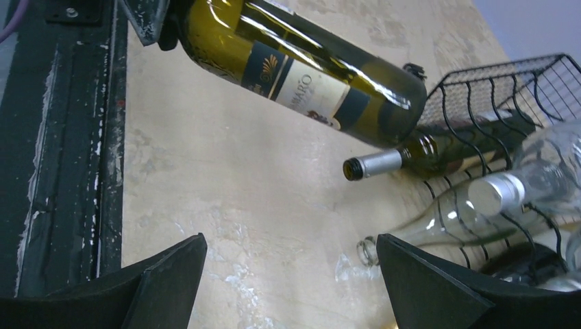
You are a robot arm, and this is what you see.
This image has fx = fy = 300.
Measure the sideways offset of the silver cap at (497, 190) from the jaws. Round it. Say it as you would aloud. Right: seven inches.
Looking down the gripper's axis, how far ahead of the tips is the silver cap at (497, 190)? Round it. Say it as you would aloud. Three inches.
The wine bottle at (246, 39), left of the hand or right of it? Left.
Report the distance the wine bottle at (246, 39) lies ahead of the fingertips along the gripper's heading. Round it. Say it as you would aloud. Six inches.
